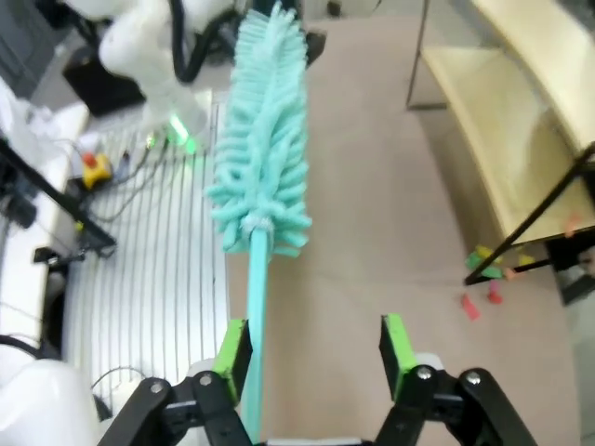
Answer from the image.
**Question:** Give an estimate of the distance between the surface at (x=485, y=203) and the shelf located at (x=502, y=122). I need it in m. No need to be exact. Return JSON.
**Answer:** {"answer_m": 0.17}

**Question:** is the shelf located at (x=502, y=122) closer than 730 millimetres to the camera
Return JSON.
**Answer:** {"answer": true}

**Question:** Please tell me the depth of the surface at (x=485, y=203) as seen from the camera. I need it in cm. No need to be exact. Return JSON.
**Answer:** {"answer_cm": 57}

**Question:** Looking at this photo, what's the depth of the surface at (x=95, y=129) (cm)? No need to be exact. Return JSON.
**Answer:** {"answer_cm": 205}

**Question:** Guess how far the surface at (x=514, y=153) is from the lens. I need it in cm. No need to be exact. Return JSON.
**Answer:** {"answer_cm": 42}

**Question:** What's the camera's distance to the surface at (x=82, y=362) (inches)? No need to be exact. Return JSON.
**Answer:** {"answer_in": 26}

